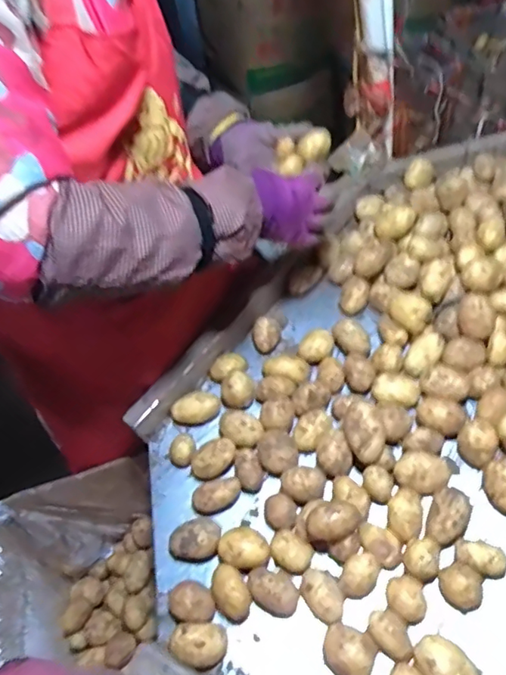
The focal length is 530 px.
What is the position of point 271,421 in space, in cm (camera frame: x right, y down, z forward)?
(2.4, 10.6, 66.2)

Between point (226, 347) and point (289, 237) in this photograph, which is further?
point (226, 347)

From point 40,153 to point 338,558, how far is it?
1.606 ft

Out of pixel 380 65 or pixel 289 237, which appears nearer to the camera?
pixel 289 237

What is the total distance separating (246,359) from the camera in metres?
0.75

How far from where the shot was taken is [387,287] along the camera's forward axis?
2.443 ft

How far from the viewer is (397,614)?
53.1 cm

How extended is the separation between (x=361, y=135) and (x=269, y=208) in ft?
1.13

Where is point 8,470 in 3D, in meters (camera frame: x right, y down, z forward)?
(-0.806, 0.438, 1.769)

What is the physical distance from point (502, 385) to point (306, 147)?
1.267ft

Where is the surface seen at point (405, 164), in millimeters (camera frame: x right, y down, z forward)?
(253, -287, 870)

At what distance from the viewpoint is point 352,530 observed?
0.57 m

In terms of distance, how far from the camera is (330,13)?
4.080ft

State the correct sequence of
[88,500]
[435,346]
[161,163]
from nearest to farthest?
[161,163] → [435,346] → [88,500]

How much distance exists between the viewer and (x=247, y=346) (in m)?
0.76

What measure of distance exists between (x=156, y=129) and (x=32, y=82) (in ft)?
0.55

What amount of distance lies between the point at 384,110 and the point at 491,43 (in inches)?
37.18

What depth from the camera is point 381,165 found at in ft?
2.85

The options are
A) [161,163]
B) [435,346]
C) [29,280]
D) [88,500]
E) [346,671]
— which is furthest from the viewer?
[88,500]

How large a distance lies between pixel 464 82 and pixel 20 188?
125.6cm

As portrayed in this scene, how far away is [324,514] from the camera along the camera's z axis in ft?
1.84

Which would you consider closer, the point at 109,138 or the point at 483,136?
the point at 109,138

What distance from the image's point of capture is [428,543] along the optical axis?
21.61 inches
